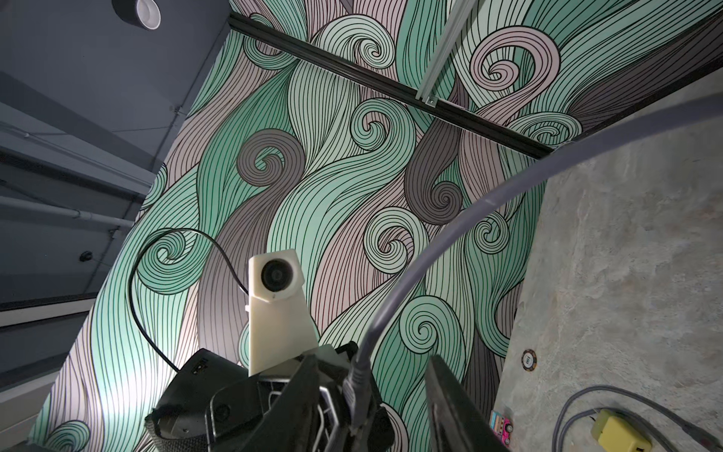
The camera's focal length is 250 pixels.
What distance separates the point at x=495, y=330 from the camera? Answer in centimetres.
It's 63.5 cm away.
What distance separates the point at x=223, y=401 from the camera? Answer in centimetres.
It's 13.9 cm away.
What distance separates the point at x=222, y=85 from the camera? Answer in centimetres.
It's 65.9 cm away.
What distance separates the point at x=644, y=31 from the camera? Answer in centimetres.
It's 39.9 cm away.
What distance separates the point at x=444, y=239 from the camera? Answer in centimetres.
It's 7.1 cm away.
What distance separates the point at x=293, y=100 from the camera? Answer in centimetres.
It's 66.9 cm away.
